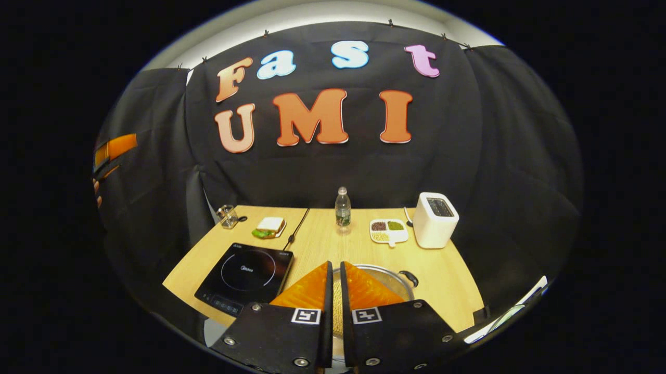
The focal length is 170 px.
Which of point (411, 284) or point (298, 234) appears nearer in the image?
point (411, 284)

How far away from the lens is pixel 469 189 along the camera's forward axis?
2.534 feet

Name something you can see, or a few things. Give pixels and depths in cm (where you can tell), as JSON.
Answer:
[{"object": "sandwich", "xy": [270, 226], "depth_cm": 65.8}, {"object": "water bottle", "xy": [342, 207]}, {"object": "pot", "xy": [387, 277], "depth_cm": 37.8}, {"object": "wooden table", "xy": [447, 283], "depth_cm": 35.9}, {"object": "small glass", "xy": [226, 216]}, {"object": "white toaster", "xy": [436, 221], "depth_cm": 46.3}]

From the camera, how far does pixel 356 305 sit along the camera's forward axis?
0.079 meters

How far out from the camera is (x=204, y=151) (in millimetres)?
877

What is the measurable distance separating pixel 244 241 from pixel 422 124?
1023 millimetres

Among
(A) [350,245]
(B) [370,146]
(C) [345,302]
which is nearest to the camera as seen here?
(C) [345,302]

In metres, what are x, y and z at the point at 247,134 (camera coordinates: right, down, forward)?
(-0.486, -0.364, 0.801)

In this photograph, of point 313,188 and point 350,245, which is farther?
point 313,188

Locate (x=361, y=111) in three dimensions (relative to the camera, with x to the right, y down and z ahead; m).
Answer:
(0.129, -0.416, 0.680)

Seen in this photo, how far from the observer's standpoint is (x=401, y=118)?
0.670m

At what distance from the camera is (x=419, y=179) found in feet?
2.599

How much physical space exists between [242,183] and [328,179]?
21.93 inches

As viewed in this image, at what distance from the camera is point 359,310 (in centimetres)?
6.9

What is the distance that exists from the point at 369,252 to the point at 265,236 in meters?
0.417

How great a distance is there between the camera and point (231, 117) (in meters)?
0.757

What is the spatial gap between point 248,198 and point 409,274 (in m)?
1.004

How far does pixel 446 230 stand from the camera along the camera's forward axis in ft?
1.515
